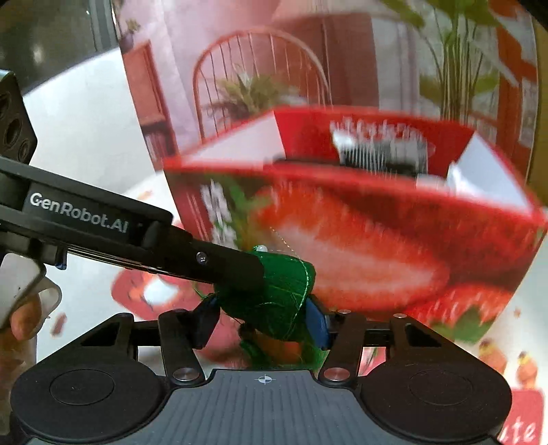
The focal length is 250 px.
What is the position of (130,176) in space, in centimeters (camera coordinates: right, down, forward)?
(-62.5, -30.0, 108.6)

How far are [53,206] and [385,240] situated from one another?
0.558 feet

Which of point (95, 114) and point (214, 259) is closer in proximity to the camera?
point (214, 259)

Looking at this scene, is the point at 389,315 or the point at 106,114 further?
the point at 106,114

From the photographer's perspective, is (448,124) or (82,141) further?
(82,141)

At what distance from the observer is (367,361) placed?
17.2 centimetres

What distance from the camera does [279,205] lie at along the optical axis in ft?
0.573

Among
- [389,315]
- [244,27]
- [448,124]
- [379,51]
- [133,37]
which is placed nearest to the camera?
[389,315]

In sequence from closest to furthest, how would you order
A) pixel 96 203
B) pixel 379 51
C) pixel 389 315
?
1. pixel 96 203
2. pixel 389 315
3. pixel 379 51

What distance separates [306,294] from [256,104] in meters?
0.608

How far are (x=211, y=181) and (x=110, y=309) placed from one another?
0.198m

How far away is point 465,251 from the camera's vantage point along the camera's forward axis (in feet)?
0.384

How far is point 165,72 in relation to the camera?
64.9cm

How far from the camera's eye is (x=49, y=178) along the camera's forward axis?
0.065 m

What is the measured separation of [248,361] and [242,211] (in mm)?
120

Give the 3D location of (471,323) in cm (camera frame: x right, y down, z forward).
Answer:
(16.2, 6.5, 14.0)

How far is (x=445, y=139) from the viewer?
25.0 centimetres

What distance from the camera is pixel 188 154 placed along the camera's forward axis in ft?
0.792

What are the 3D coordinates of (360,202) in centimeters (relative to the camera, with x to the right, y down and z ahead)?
(5.8, -2.1, 14.1)

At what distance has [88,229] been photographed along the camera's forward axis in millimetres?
77

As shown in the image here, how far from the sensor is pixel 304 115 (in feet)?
1.121

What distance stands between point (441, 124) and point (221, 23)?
0.578 m

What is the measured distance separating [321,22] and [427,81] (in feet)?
0.841
